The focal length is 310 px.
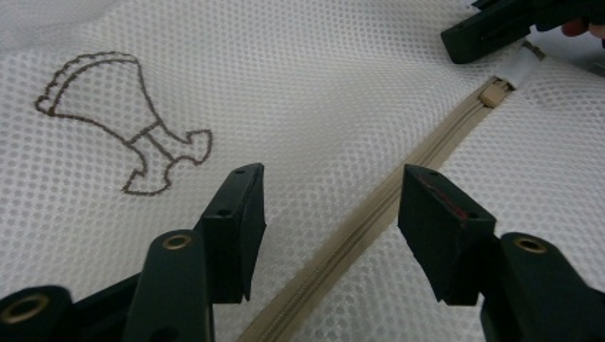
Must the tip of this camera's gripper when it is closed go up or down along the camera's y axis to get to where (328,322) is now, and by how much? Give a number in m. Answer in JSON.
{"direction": "down", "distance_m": 0.048}

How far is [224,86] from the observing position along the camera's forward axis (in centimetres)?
17.9

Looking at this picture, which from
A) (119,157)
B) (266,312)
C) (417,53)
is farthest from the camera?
(417,53)

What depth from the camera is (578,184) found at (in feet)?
0.493

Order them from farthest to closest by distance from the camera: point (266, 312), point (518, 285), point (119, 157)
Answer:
point (119, 157) → point (266, 312) → point (518, 285)

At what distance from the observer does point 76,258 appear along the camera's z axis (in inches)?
4.17

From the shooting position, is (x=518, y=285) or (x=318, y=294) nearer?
(x=518, y=285)

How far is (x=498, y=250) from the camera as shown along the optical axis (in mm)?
67

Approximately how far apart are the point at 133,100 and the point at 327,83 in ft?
0.346

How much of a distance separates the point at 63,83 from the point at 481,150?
0.672ft

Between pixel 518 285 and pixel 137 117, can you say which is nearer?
pixel 518 285

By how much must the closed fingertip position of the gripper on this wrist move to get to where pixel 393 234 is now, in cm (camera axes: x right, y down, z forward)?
(2.4, 1.6, 0.1)

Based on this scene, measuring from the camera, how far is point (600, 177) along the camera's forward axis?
0.154 meters

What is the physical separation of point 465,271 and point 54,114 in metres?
0.170

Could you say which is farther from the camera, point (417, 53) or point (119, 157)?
point (417, 53)

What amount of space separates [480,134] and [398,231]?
87 millimetres

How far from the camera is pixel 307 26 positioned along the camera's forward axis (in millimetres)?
197

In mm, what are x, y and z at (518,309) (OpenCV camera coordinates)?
(39, 25, 56)

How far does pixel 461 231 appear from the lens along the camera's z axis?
69 mm

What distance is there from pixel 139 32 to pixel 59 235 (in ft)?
0.393

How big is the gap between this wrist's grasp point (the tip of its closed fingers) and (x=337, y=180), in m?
0.029

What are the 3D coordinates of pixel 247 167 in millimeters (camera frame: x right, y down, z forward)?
(-18, -1, 99)

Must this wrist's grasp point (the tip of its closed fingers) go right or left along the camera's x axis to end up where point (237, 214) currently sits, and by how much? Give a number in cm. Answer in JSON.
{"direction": "left", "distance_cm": 2.5}

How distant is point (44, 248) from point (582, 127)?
257 millimetres

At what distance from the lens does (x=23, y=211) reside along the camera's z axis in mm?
107

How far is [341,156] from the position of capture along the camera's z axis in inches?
5.85

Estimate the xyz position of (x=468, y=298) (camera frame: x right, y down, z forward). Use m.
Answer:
(0.040, 0.031, 0.074)
